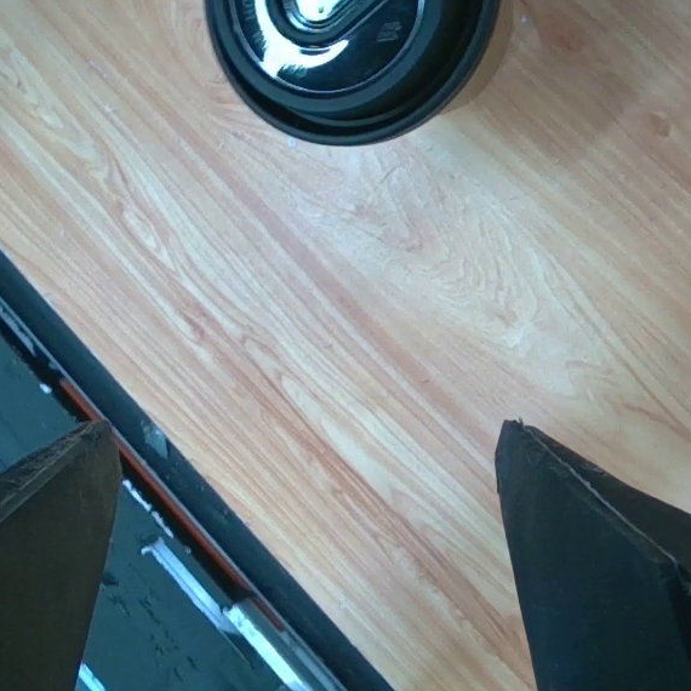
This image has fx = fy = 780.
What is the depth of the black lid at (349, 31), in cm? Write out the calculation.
Real size ≈ 8.1 cm
Edges: (210, 31), (491, 31)
Apparent size = 491 - 210 = 281 px
Depth = focal length × real size / apparent size = 780 × 8.1 / 281 = 22.5 cm
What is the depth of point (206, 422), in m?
0.40
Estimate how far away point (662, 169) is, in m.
0.28
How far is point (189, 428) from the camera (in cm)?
40.3
